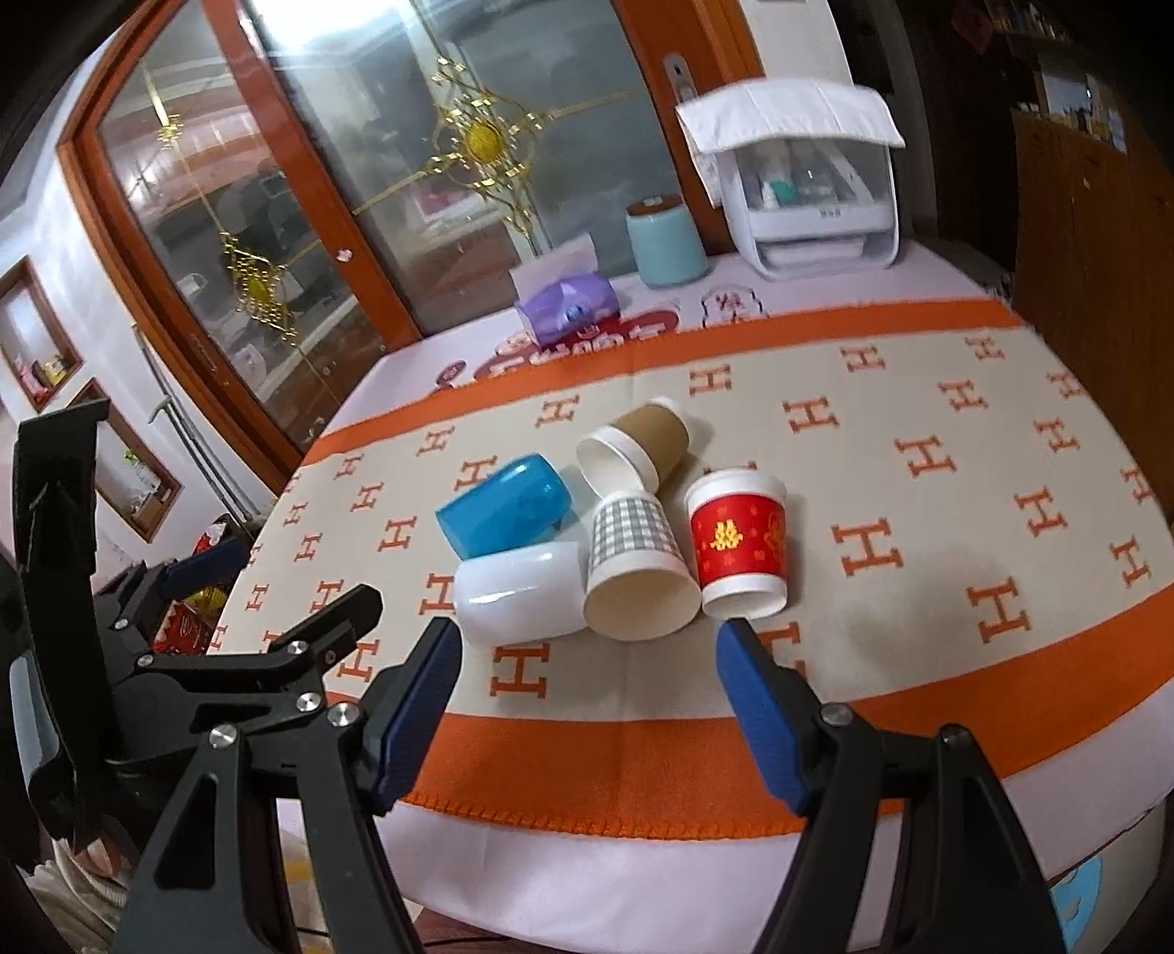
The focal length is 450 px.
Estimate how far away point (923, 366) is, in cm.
35.2
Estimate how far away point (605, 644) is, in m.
0.295
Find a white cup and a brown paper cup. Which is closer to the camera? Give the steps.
White cup: at (523, 594), depth ≈ 28.7 cm
Brown paper cup: at (633, 452), depth ≈ 32.1 cm
Compare the depths: 28.7 < 32.1
Closer: white cup
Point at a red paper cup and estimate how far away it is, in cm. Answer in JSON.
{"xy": [735, 508], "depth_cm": 25.6}
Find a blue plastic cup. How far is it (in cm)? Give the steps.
Position in the image: (519, 505)
Edges: (453, 548), (560, 478)
Size in pixels = sqrt((560 - 453)^2 + (548 - 478)^2) = 128 px
Real size ≈ 10.2 cm
Depth = focal length * real size / size in pixels = 450 * 10.2 / 128 = 35.9 cm
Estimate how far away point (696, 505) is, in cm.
27.7
